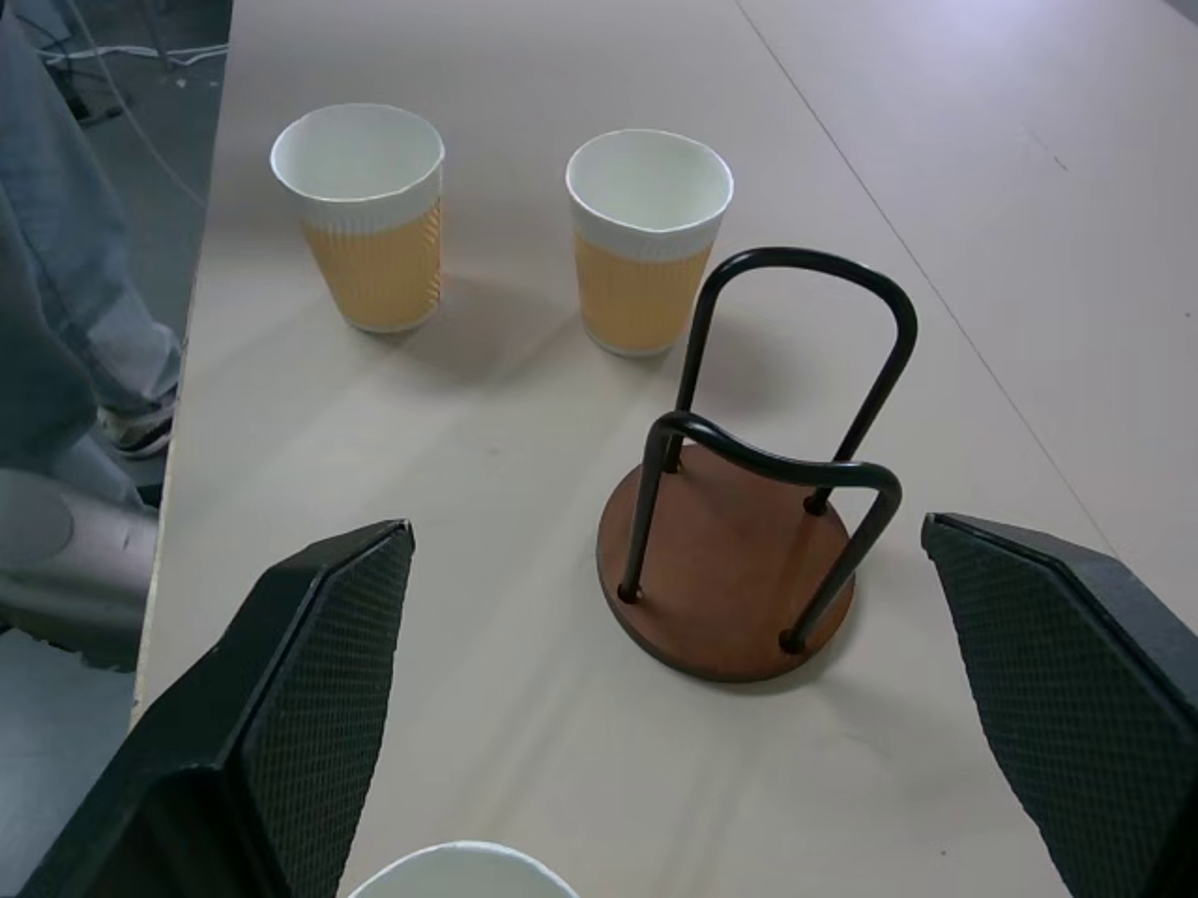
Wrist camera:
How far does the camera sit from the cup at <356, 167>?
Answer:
Approximately 34.5 cm
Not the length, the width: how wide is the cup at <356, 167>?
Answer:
Approximately 5.8 cm
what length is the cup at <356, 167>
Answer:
Approximately 10.0 cm
